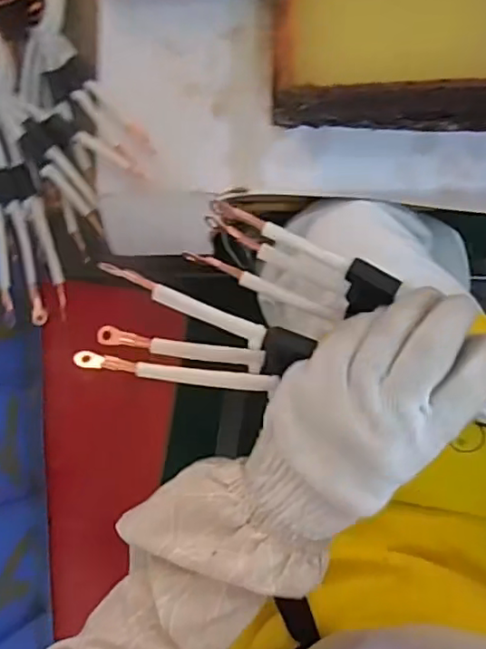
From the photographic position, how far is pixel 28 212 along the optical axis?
58.3 centimetres

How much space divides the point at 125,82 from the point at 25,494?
40.7cm

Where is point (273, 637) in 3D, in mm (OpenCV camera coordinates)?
(22, 230, 420)

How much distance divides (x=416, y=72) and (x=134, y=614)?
0.420 metres

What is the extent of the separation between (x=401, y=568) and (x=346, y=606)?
0.046m

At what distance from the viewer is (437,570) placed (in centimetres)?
39.2

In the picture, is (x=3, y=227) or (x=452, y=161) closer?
(x=452, y=161)

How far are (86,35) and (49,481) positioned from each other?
1.455ft

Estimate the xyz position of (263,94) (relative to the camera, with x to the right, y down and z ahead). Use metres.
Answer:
(0.019, -0.203, 0.539)

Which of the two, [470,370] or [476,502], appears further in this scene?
[476,502]

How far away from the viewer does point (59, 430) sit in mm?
610

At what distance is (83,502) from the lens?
2.019ft

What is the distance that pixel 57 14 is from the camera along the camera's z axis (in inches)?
22.71

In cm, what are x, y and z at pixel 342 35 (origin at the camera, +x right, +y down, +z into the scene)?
(7.7, -22.1, 46.5)

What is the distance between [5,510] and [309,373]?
0.401 m

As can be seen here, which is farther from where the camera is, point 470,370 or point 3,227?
point 3,227

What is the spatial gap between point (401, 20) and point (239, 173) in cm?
17.4

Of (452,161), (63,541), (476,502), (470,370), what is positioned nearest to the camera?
(470,370)

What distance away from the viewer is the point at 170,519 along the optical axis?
31.3 cm

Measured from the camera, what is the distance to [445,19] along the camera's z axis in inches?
17.67

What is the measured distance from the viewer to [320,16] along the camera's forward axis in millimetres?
468

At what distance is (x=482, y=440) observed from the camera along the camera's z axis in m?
0.407

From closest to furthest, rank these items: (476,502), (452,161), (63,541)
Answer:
(476,502) < (452,161) < (63,541)
